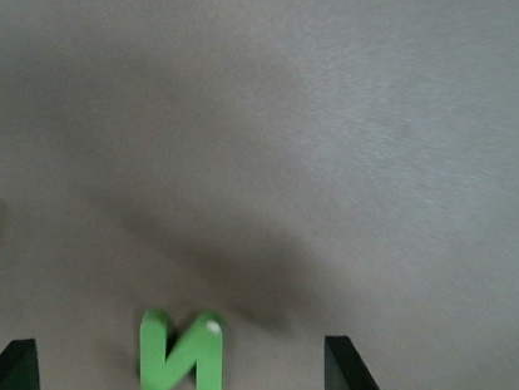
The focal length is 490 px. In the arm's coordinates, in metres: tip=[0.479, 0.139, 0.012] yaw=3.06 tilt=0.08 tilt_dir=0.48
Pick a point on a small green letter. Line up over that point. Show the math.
Small green letter: pixel (198, 350)
Going straight down, the gripper lands at: (183, 338)
Offset right in the image ~ 0.005 m
Offset up in the image ~ -0.005 m
Image right, in the arm's axes = (cos(yaw), sin(yaw)) = (cos(3.06), sin(3.06)) = (-0.997, 0.082)
Image up, in the arm's axes = (-sin(yaw), cos(yaw)) = (-0.082, -0.997)
Move = offset right * image right + offset up * image up = 0.005 * (-0.997, 0.082) + (-0.005) * (-0.082, -0.997) = (-0.005, 0.005) m
New position = tip + move = (0.479, 0.139) + (-0.005, 0.005) = (0.474, 0.144) m
Length of the move = sqrt((-0.005)**2 + 0.005**2) = 0.007 m
Already lined up (within 0.02 m)? 0.007 < 0.02, so yes
